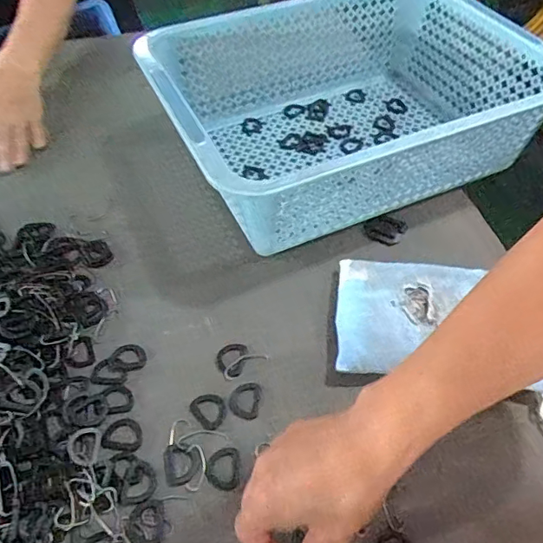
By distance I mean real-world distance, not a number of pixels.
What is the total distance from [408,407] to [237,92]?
1.577 feet

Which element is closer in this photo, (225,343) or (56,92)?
(225,343)

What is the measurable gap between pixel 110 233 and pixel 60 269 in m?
0.06

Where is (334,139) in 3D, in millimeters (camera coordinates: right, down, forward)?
(77, -162, 615)

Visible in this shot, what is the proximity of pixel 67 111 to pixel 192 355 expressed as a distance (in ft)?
1.31

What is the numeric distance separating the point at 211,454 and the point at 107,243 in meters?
0.24

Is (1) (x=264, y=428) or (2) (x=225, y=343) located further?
(2) (x=225, y=343)

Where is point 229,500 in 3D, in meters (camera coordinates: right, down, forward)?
(-0.030, 0.161, 0.356)

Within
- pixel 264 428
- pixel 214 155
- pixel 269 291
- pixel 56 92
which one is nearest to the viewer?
pixel 264 428

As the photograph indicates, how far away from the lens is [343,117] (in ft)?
2.12

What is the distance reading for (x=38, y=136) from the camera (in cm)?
60.2

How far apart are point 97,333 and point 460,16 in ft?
1.82

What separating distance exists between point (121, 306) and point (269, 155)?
25.5cm

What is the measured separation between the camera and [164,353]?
0.43 m

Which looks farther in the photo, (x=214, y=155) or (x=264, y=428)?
(x=214, y=155)

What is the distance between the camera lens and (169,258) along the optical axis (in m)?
0.51

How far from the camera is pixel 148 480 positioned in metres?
0.37

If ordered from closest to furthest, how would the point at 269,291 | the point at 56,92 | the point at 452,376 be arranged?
the point at 452,376, the point at 269,291, the point at 56,92

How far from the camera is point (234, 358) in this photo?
1.404 ft

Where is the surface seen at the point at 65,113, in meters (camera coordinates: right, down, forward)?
(-0.263, -0.202, 0.643)

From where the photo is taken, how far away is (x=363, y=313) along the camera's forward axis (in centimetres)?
42.7

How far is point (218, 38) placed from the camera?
22.87 inches

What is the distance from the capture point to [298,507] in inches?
11.08
